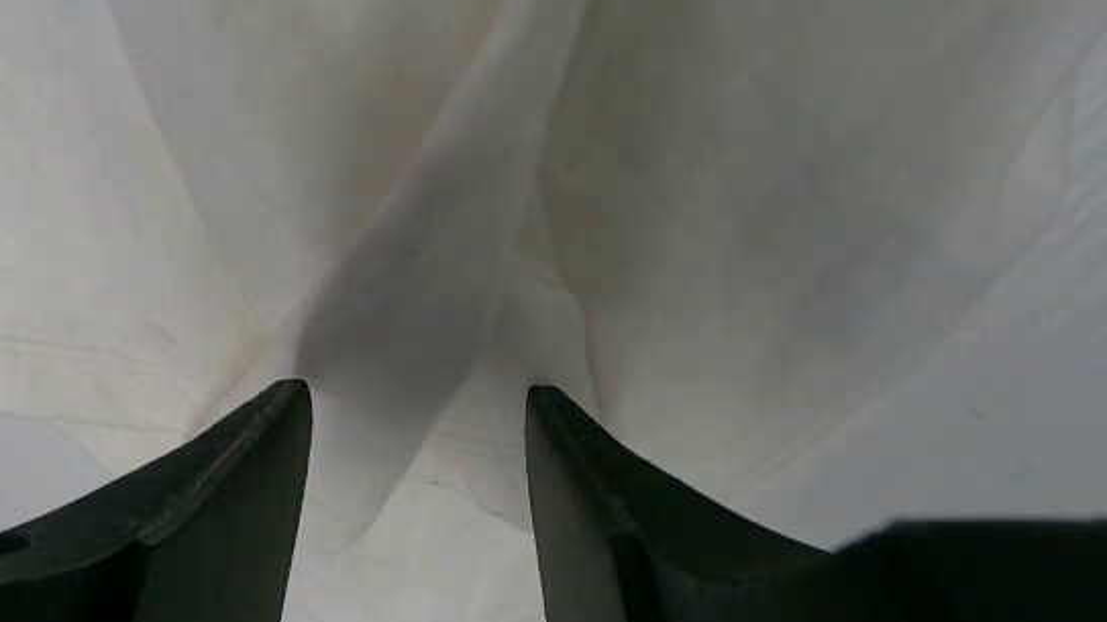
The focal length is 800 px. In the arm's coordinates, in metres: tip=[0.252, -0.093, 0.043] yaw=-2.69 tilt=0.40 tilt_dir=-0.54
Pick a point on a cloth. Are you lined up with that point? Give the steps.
Cloth: at (665, 111)
Where the gripper would land: (441, 340)
Gap right in the image ~ 0.038 m
Gap up in the image ~ 0.049 m
Image right, in the arm's axes = (cos(yaw), sin(yaw)) = (cos(-2.69), sin(-2.69)) = (-0.900, -0.436)
Image up, in the arm's axes = (-sin(yaw), cos(yaw)) = (0.436, -0.900)
Move = gap right * image right + gap up * image up = 0.038 * (-0.900, -0.436) + 0.049 * (0.436, -0.900) = (-0.013, -0.061) m
Target = tip + move = (0.252, -0.093) + (-0.013, -0.061) = (0.239, -0.154) m
Distance to move = sqrt((-0.013)**2 + (-0.061)**2) = 0.062 m
Lined up (within 0.02 m)? 0.062 >= 0.02, so no
